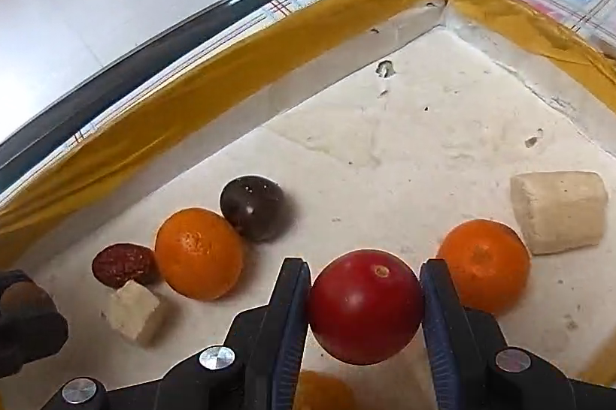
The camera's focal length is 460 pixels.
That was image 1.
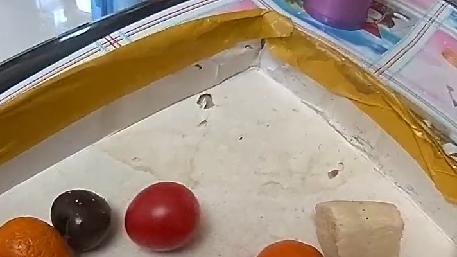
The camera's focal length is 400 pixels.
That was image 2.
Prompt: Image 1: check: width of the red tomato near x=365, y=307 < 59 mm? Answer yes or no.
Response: Yes

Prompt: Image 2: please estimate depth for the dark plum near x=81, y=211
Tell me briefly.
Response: Maybe 166 mm.

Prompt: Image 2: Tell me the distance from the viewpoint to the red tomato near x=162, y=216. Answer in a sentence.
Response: Its depth is about 161 mm.

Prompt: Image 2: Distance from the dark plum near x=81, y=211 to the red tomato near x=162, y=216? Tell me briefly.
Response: 35 mm

